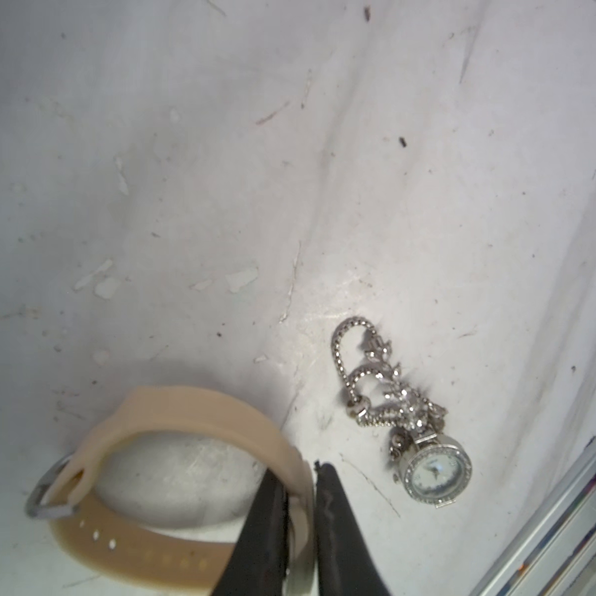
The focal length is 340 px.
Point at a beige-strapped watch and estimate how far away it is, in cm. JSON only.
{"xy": [151, 559], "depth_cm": 10.4}
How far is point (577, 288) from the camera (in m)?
0.15
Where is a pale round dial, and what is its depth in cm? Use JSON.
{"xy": [436, 473], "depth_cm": 12.7}
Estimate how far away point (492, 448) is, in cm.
14.9
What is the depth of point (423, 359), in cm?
12.8
